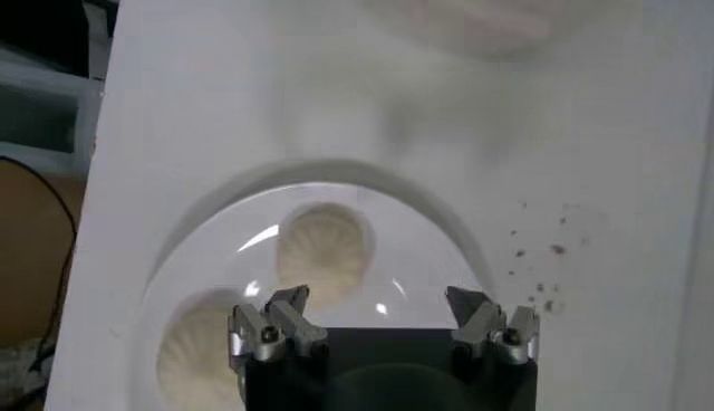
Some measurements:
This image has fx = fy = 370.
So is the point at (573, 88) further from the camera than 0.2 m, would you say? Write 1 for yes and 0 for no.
1
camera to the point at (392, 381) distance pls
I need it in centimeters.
roughly 13.1 cm
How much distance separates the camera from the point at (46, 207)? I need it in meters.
roughly 0.958 m
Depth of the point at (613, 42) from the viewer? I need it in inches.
roughly 14.8 in
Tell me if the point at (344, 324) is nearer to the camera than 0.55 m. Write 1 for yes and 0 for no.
1
